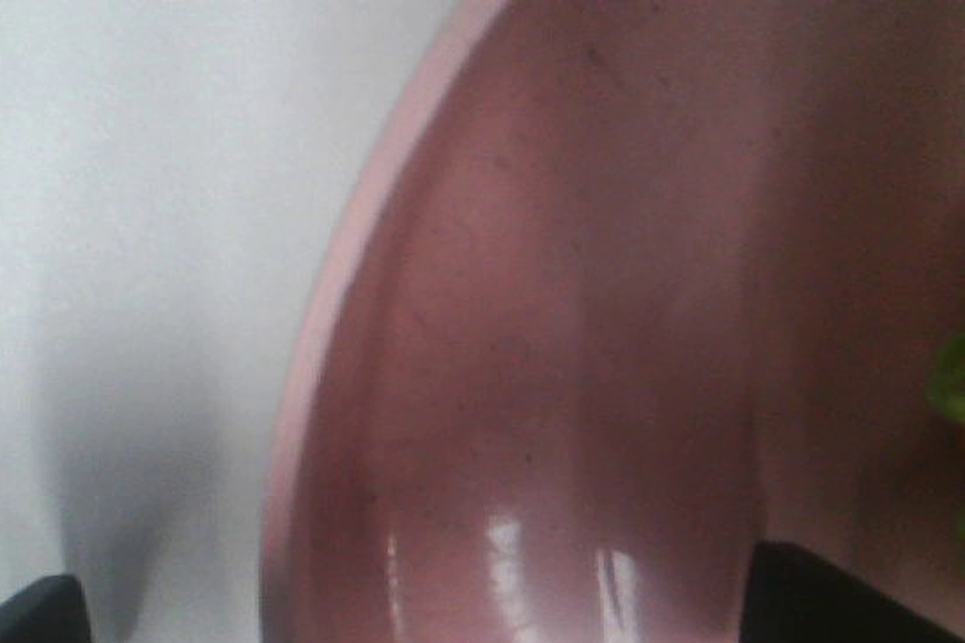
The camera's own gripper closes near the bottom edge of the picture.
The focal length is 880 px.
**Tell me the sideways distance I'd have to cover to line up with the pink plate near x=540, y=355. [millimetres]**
18 mm right

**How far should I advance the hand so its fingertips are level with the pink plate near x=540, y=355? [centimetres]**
about 0.7 cm

